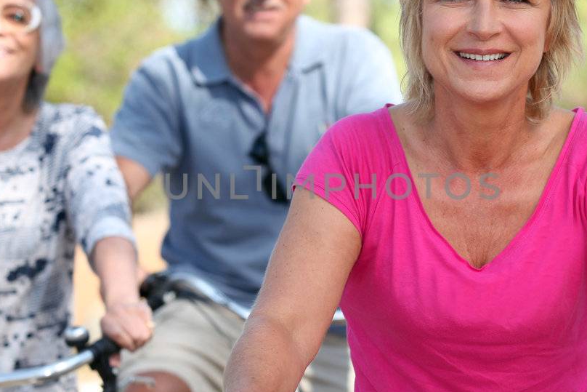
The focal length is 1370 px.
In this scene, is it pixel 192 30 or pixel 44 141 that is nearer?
pixel 44 141

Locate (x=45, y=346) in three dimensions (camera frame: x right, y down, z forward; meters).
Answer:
(-0.69, 0.42, 3.83)

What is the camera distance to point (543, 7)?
262cm

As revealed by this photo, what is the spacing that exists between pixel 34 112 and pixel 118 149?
0.50 metres

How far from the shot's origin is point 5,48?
388 cm

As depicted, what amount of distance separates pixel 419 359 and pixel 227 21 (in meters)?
2.27

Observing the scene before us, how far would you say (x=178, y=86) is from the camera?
14.9ft

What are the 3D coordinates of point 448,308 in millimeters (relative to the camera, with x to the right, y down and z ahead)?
(287, 208, 2536)

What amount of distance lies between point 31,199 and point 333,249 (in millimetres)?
1495

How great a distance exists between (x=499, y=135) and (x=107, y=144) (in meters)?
1.52

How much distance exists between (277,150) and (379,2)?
1239 inches

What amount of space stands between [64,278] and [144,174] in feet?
2.00

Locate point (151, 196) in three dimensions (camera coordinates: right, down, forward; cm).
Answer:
(-185, 0, 1790)

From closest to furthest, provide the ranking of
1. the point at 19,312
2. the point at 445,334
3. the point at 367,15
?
the point at 445,334 → the point at 19,312 → the point at 367,15

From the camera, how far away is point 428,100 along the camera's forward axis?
9.14 ft

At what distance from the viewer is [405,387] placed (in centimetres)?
260

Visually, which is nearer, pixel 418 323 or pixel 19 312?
pixel 418 323

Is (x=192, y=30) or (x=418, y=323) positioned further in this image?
(x=192, y=30)

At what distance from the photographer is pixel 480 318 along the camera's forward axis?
2531 millimetres

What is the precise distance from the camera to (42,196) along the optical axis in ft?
12.6

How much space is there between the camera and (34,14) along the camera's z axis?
393cm

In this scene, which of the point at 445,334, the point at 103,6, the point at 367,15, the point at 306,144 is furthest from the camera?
the point at 367,15

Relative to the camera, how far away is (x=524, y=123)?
2.74m
